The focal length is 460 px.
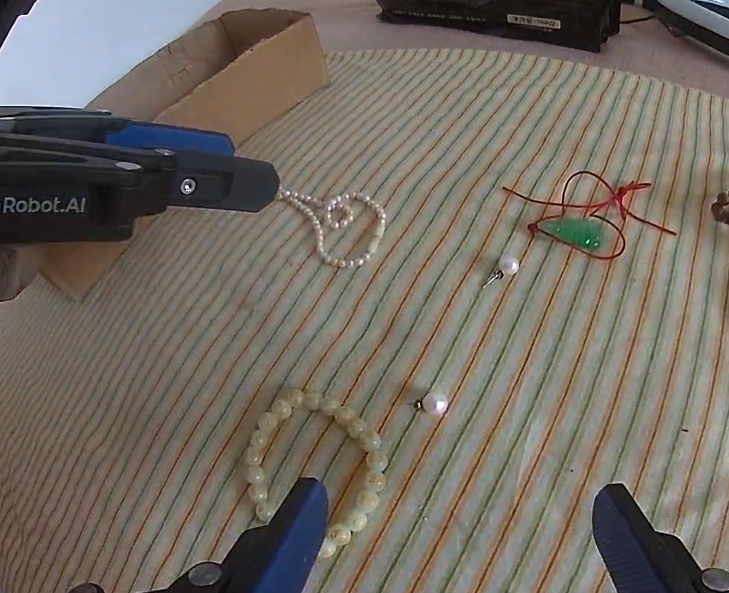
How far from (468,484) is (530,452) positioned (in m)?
0.02

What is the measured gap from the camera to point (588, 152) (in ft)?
0.71

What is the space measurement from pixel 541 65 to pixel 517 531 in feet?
1.00

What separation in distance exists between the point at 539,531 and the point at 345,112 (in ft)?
0.91

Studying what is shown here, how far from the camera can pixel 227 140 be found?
0.20 m

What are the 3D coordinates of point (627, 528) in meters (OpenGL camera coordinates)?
(0.052, -0.046, -0.071)

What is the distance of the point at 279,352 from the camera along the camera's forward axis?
19.4 centimetres

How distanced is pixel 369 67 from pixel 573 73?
15.5cm

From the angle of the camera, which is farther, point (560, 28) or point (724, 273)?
point (560, 28)

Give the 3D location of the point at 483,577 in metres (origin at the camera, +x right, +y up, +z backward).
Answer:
(0.035, -0.089, -0.121)

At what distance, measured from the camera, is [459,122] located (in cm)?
25.9

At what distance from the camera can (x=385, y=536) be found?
0.14 m

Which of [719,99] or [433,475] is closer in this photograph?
[433,475]

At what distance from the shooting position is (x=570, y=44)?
0.31 meters

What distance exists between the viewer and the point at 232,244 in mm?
244

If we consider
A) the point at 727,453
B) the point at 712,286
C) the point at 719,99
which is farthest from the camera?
the point at 719,99

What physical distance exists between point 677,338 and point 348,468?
13.7 centimetres

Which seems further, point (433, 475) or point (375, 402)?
point (375, 402)

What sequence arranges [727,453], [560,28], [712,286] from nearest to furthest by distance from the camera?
[727,453] < [712,286] < [560,28]

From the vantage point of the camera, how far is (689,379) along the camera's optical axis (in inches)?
5.39

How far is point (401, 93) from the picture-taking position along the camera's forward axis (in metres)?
0.30

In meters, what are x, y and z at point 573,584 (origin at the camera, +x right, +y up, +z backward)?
(0.063, -0.090, -0.111)

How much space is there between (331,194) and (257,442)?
13.7cm
